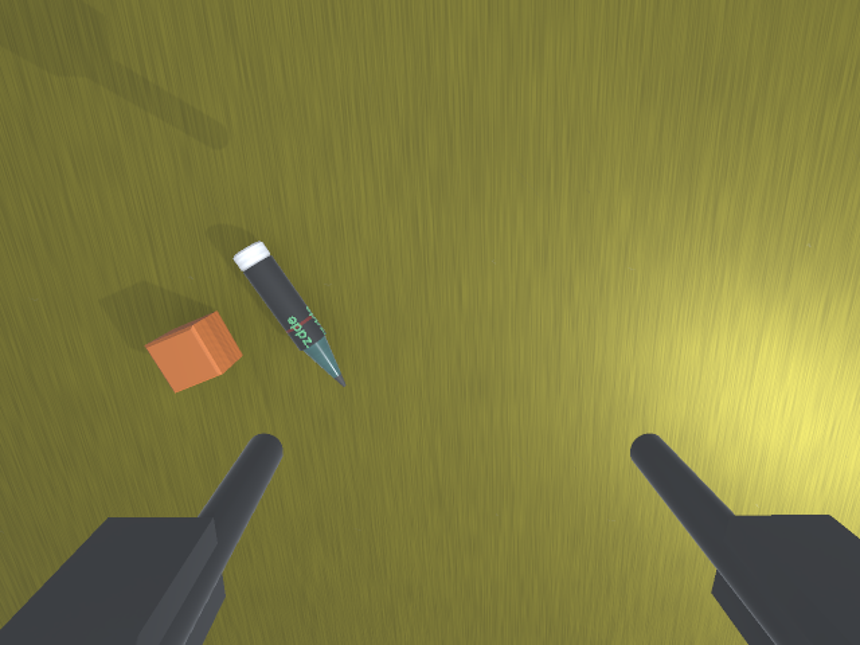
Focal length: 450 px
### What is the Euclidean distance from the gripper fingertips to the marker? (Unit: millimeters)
135 mm

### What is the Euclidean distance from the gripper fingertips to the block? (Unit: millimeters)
157 mm

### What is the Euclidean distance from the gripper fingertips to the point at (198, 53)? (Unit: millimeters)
210 mm

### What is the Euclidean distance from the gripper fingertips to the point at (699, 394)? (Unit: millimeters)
194 mm

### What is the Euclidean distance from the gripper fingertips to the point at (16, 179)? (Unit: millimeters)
257 mm

